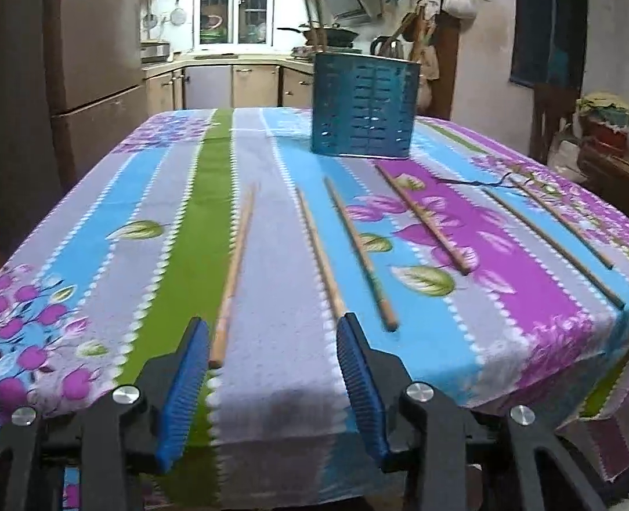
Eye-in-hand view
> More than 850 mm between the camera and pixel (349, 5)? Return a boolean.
true
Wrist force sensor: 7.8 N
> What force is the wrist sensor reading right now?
7.8 N
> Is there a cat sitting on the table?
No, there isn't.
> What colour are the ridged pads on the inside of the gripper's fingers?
Blue
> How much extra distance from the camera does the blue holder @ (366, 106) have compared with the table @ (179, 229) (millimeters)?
167
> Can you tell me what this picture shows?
A robot gripper faces a kitchen table with a colourful striped, leaf-patterned cloth, on which several thin wooden sticks lie around a teal slotted container.
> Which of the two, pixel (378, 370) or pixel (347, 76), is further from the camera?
pixel (347, 76)
